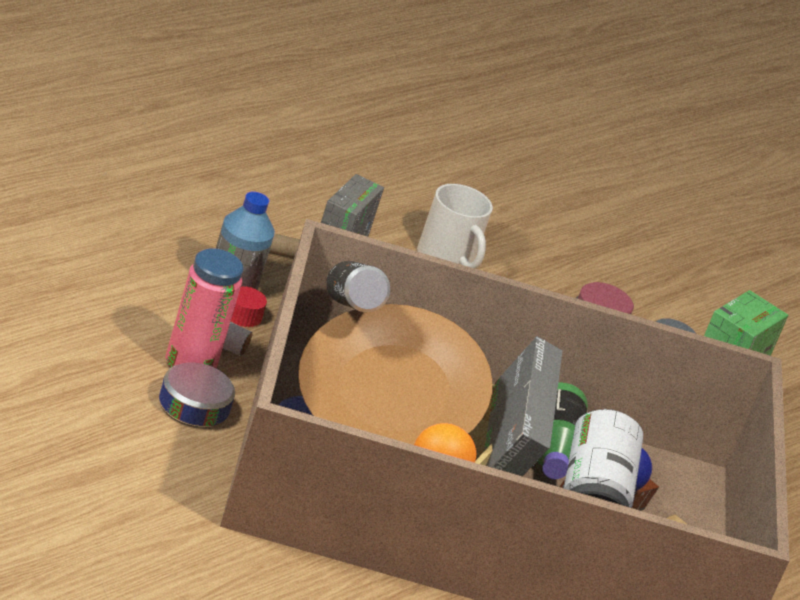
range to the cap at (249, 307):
3.20 m.
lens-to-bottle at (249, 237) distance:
3.19 m.
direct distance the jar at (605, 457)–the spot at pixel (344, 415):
0.31 m.
